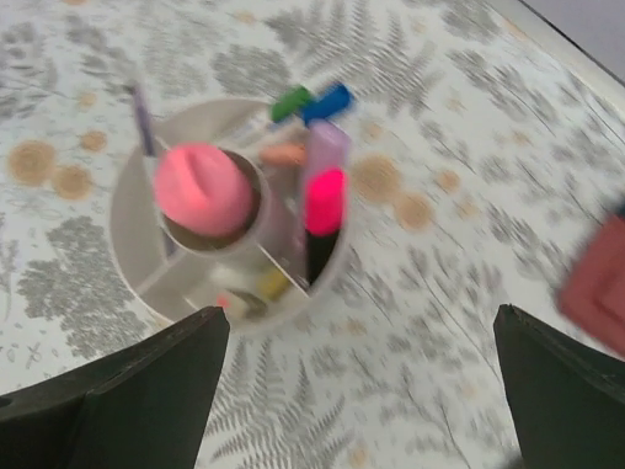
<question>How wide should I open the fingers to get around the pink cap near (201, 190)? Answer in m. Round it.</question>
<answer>I'd put it at 0.05 m.</answer>
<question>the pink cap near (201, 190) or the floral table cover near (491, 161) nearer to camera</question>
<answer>The closer one is the pink cap.</answer>
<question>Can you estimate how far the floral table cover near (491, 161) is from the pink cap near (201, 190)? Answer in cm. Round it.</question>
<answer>Around 25 cm, point to point.</answer>
